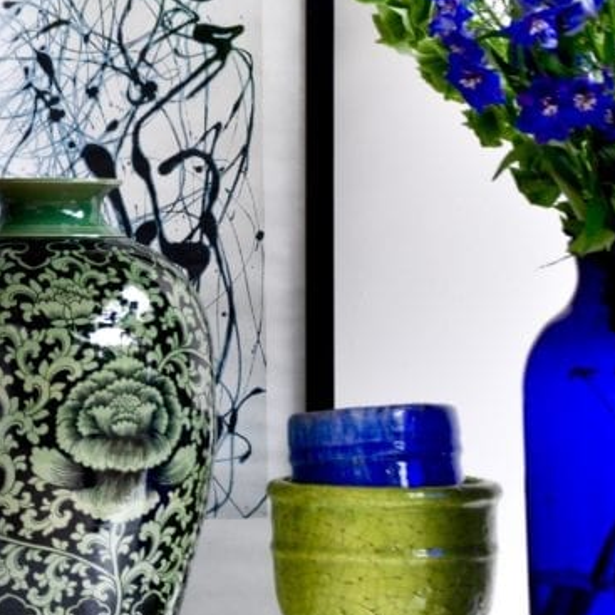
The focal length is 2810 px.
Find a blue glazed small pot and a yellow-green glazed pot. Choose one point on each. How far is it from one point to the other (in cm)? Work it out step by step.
Blue glazed small pot: pixel (376, 446), depth ≈ 162.6 cm
Yellow-green glazed pot: pixel (384, 597), depth ≈ 161.3 cm
Difference in the image plane ≈ 8.6 cm
Depth difference = 162.6 − 161.3 = 1.3 cm
Straight-line distance = √(difference in the image plane² + depth difference²) = √(8.6² + 1.3²) = 8.7 cm
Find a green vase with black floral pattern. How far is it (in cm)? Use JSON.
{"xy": [52, 458], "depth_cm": 158.7}
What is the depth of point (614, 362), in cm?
154.1
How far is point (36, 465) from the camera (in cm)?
158.8
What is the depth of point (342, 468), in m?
1.631
